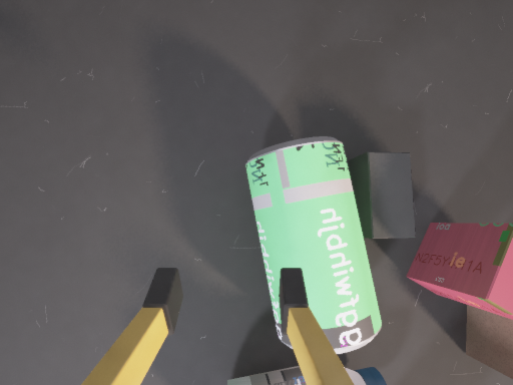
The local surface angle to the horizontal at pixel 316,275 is 18°.
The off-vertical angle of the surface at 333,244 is 86°.
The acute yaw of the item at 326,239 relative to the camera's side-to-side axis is 79°.
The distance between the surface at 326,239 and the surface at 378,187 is 71 millimetres.
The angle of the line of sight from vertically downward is 10°.
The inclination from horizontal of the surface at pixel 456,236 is 90°.
